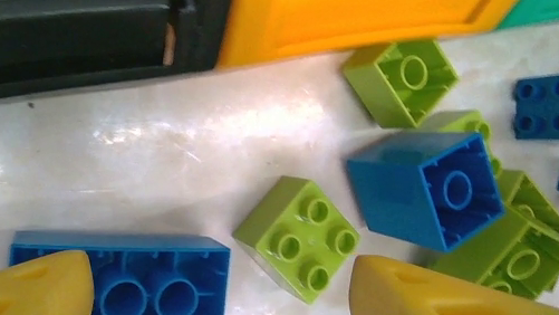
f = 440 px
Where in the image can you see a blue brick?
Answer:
(147, 302)
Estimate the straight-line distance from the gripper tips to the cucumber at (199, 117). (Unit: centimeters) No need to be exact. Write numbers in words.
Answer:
can't see any cucumber
